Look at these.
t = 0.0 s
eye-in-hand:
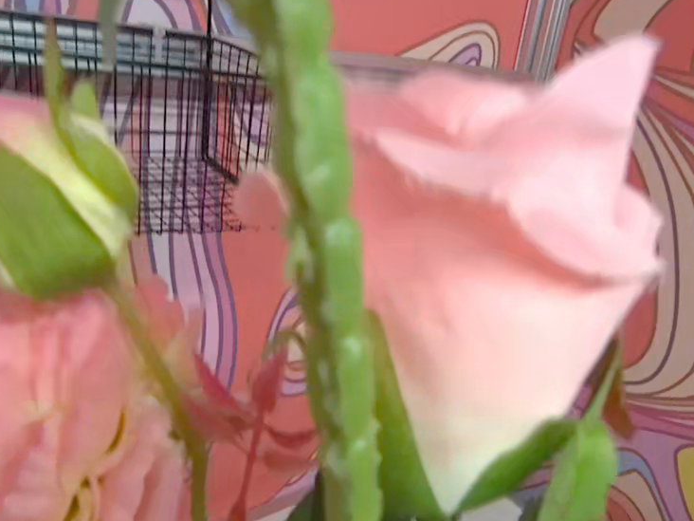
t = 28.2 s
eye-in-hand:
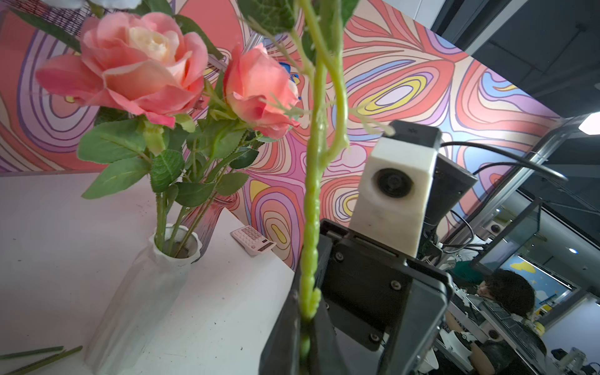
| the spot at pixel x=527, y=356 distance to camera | 47 centimeters |
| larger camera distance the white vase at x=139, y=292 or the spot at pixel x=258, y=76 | The white vase at x=139, y=292 |
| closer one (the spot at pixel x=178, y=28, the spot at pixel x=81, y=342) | The spot at pixel x=178, y=28 |
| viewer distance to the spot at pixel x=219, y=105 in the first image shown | 55 centimeters |
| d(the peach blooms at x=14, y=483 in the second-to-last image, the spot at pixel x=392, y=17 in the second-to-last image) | 62 centimeters |
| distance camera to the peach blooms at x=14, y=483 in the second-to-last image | 10 centimeters |
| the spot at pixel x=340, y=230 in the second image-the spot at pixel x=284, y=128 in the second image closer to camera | The spot at pixel x=340, y=230 in the second image |
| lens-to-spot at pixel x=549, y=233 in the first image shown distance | 7 centimeters |
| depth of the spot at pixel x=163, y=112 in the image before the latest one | 54 centimeters |
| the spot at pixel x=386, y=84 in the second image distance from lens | 74 centimeters |
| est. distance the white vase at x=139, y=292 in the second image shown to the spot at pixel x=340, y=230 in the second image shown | 29 centimeters |
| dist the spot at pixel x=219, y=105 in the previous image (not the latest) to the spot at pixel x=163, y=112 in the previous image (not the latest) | 5 centimeters |
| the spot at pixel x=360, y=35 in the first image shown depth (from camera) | 64 centimeters |
